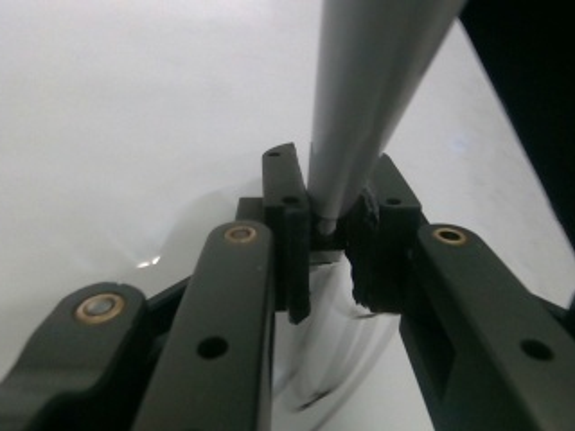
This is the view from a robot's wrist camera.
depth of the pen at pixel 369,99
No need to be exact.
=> 0.05 m.
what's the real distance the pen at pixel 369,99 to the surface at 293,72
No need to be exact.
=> 0.10 m.
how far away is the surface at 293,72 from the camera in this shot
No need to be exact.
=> 0.14 m.
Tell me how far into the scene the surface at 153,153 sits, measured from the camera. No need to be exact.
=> 0.11 m.
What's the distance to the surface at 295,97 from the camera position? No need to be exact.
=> 0.14 m.
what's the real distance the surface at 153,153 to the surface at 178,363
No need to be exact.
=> 0.07 m.
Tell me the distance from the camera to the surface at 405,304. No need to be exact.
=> 0.08 m.
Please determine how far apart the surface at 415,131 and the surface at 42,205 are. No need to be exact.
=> 0.15 m.
